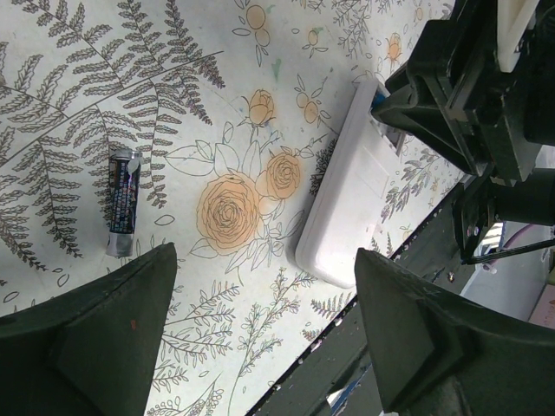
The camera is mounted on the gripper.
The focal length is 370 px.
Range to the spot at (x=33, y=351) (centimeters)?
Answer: That's 6 cm.
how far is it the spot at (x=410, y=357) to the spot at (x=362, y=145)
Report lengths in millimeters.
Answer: Looks like 158 mm.
